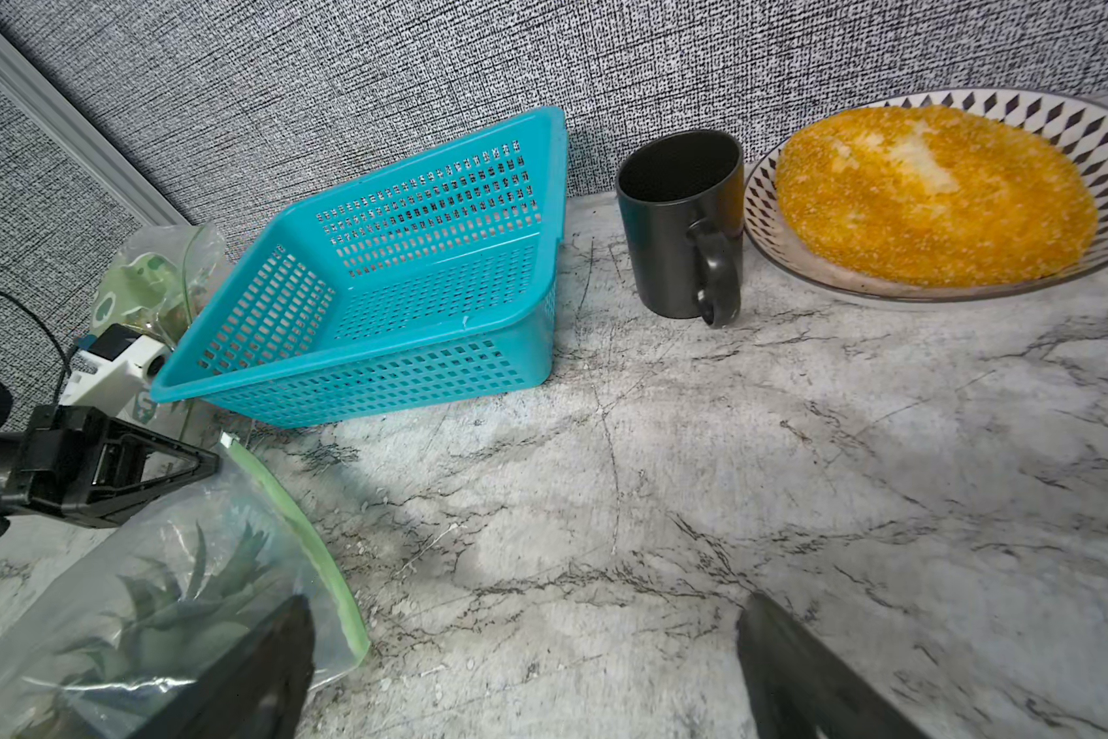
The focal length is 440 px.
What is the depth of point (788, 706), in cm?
8.4
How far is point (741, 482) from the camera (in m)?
0.255
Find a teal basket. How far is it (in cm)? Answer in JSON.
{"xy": [384, 304], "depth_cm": 51.6}
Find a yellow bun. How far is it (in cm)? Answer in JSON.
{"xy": [929, 195], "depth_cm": 24.7}
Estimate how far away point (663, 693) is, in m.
0.210
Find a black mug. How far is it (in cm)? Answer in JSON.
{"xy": [681, 179], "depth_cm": 32.9}
